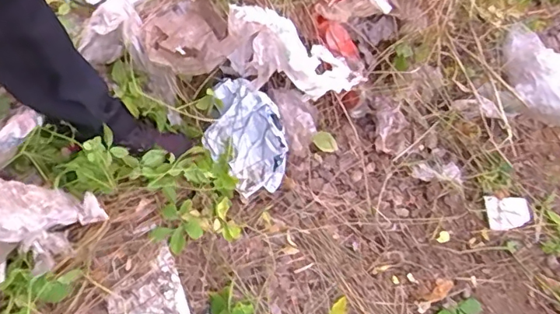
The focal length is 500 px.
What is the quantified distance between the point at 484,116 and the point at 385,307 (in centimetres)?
40.4

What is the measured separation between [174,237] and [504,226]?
2.060 ft

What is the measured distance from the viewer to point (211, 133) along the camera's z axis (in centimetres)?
92.2

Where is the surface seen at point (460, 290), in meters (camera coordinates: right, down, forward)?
(0.335, 0.247, 0.931)

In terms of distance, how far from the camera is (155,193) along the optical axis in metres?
0.897

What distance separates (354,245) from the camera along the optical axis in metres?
0.928

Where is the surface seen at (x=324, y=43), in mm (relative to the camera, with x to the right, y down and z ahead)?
(82, -207, 921)

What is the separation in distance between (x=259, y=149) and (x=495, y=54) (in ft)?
1.706

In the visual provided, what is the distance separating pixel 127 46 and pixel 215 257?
0.408 meters

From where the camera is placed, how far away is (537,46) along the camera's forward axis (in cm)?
97.1

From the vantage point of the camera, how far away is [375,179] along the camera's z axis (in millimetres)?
974

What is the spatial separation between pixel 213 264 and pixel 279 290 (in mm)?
127

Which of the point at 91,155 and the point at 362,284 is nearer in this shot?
the point at 91,155

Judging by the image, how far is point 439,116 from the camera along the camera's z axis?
100.9cm

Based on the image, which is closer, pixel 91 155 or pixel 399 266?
pixel 91 155

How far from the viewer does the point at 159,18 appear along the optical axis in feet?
2.919

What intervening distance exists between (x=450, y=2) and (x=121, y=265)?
72.6cm

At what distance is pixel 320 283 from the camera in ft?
2.949

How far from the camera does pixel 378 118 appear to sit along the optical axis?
3.196 feet

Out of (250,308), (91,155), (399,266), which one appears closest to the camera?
(91,155)

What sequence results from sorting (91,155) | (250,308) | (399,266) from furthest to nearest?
1. (399,266)
2. (250,308)
3. (91,155)

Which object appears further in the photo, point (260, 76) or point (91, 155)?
point (260, 76)

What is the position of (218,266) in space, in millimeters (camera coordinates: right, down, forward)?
(-107, 191, 880)
